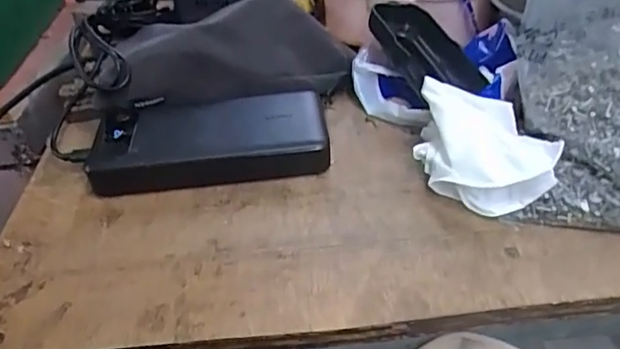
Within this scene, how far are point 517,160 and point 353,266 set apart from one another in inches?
4.24

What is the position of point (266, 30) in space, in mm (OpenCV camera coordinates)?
(-34, -113, 429)

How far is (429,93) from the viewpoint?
0.334 meters

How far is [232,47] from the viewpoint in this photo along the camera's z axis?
41.4 cm

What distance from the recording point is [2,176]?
57.8 centimetres

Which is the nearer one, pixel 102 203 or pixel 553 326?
pixel 553 326

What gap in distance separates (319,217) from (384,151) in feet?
0.246

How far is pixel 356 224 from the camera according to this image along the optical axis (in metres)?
0.324

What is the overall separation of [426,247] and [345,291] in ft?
0.176

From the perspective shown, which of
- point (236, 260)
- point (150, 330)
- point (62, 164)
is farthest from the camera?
point (62, 164)

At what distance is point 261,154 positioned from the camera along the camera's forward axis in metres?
0.349

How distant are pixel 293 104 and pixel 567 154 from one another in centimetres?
18.0

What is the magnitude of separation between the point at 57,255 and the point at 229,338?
124 millimetres

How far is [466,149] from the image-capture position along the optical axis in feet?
1.052

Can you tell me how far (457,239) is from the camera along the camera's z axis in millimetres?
311

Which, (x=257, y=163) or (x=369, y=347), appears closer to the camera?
(x=369, y=347)

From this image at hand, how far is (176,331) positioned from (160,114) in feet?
0.577

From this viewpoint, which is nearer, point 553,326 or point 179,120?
point 553,326

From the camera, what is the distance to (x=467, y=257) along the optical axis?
0.303 meters

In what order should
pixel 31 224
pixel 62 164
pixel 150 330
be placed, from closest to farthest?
pixel 150 330 → pixel 31 224 → pixel 62 164

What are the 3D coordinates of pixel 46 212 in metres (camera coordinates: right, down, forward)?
(-0.170, 0.024, 0.354)

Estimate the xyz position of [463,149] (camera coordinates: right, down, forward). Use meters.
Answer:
(0.090, -0.014, 0.322)

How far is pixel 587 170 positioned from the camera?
302 millimetres
